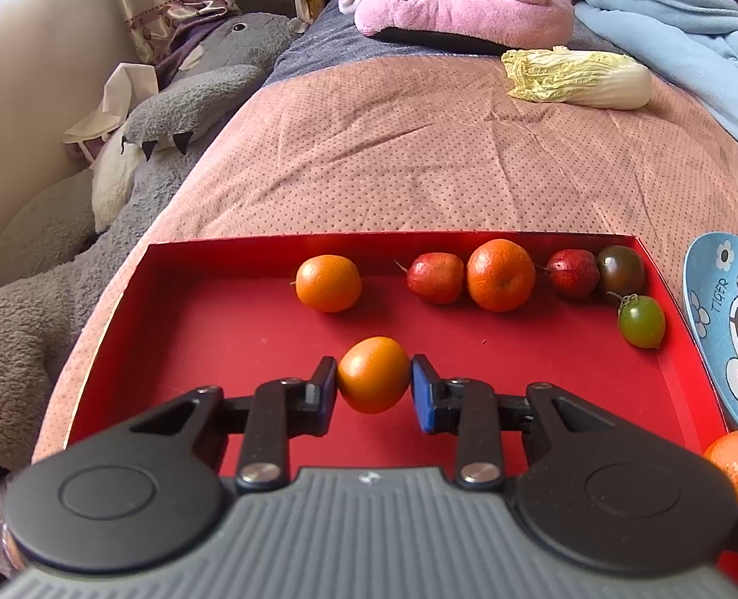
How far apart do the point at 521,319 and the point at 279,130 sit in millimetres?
284

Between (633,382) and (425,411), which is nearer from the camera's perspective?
(425,411)

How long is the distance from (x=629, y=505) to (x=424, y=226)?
0.765 feet

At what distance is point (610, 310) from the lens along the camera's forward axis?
0.21 meters

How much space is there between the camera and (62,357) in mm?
469

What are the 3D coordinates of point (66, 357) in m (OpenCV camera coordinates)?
(-0.511, 0.109, 0.477)

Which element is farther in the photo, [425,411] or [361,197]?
[361,197]

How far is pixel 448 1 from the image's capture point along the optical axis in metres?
0.42

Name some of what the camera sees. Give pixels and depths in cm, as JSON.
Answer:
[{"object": "cabbage", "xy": [578, 80], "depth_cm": 34.3}, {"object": "green tomato", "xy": [641, 321], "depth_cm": 17.7}, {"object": "dark tomato", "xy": [621, 268], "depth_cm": 19.5}, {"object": "red tray", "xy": [244, 327], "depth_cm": 21.4}, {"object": "red fruit", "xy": [436, 277], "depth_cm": 20.3}]

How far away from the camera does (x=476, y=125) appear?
1.096 ft

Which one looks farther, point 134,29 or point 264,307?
point 134,29

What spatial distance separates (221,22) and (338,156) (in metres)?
1.11

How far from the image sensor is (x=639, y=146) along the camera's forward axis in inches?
12.54

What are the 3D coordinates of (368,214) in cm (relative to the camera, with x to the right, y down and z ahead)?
(0.0, -6.1, 26.7)

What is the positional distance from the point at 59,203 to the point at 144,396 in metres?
0.84

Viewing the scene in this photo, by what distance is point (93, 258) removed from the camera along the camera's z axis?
570mm

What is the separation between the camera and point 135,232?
594 mm

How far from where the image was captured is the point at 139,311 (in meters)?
0.20
